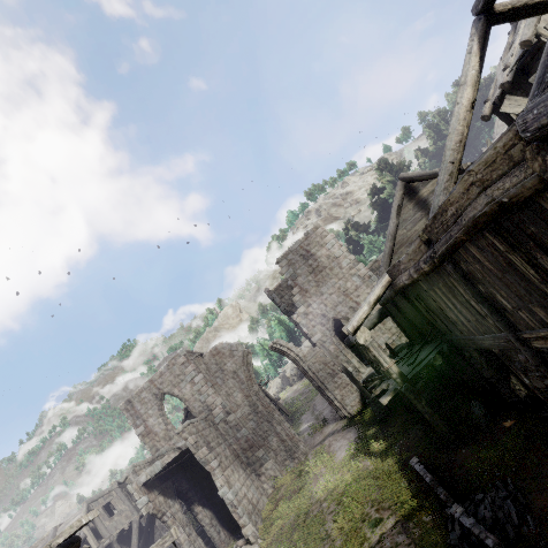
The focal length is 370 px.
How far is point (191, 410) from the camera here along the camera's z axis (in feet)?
78.1

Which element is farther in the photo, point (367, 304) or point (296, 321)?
point (296, 321)

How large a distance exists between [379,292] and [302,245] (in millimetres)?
13645

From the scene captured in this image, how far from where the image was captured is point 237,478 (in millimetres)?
19946

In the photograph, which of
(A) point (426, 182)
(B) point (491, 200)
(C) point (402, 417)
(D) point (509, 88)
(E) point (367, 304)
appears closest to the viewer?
(B) point (491, 200)

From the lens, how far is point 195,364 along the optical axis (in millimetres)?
24725

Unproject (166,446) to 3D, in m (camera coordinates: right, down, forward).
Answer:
(-7.19, 11.49, 23.52)

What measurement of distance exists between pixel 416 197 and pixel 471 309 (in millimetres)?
10483

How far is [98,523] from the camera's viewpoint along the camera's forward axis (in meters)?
24.5

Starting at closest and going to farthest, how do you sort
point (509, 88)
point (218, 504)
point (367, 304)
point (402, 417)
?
point (367, 304) → point (402, 417) → point (509, 88) → point (218, 504)

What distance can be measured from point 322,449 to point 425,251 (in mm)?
15954

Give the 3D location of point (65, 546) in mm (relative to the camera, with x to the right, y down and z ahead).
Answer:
(-3322, 4330, 5451)

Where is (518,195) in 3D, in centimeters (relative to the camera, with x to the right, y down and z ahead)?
(320, -102, 507)

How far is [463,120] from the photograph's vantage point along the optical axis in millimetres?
9025

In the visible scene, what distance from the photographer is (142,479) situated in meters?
17.8

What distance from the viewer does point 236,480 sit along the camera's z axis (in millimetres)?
19604

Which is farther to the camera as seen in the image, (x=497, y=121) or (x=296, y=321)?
(x=497, y=121)

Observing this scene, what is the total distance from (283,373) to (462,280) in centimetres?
7311

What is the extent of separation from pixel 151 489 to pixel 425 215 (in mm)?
19534

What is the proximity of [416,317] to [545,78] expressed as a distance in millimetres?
10509

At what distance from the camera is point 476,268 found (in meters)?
7.64

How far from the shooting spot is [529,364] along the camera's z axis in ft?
27.9

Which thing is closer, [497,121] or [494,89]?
[494,89]
